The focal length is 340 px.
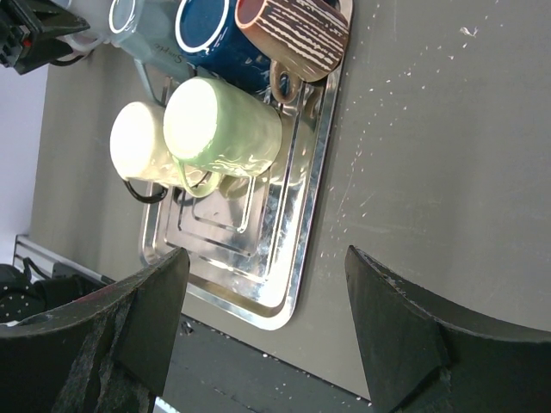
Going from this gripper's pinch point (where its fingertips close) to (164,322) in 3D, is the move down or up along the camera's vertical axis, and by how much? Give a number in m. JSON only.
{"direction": "down", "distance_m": 0.018}

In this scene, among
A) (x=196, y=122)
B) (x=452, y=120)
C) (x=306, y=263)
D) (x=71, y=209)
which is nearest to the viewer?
(x=452, y=120)

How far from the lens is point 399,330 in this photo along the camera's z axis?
0.290 ft

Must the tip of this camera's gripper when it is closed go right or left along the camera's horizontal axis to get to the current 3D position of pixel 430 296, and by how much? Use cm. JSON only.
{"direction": "right", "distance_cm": 4.7}

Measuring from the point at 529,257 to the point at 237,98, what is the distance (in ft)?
0.84

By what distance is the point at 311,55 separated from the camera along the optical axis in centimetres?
28.8

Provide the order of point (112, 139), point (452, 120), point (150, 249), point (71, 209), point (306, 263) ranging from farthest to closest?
1. point (71, 209)
2. point (150, 249)
3. point (112, 139)
4. point (306, 263)
5. point (452, 120)

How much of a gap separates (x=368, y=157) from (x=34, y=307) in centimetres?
49.7

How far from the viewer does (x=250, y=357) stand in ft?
1.18

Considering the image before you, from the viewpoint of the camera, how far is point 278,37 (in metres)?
0.27

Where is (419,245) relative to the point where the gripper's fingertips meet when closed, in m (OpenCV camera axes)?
(0.120, 0.009, 0.122)

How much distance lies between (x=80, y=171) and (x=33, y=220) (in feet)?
0.72

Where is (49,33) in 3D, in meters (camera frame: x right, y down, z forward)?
(-0.272, -0.212, 0.401)

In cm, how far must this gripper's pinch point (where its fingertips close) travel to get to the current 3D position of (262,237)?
21.1

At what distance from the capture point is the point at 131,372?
87 mm

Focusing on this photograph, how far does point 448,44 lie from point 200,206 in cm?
30.4

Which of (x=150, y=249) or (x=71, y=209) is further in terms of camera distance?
(x=71, y=209)

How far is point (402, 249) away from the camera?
10.95 inches

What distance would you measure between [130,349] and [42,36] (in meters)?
0.46

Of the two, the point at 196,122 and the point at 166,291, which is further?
the point at 196,122

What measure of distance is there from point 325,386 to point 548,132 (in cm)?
27.2

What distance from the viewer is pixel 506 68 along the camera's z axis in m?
0.24

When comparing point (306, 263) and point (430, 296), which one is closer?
point (430, 296)

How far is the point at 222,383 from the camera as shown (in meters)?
0.38

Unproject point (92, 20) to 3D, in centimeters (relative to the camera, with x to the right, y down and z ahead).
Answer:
(-26.2, -27.1, 47.6)

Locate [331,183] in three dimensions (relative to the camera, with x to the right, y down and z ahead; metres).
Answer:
(0.053, -0.024, 0.317)

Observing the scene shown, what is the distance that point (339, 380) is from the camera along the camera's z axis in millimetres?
304
